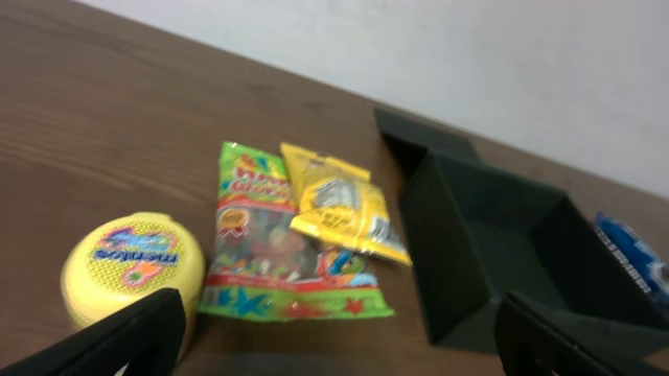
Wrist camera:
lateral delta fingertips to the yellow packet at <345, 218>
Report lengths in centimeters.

right: 0.6

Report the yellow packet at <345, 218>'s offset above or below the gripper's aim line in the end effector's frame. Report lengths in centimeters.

down: 7.2

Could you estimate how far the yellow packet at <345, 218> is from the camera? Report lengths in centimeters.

27.7

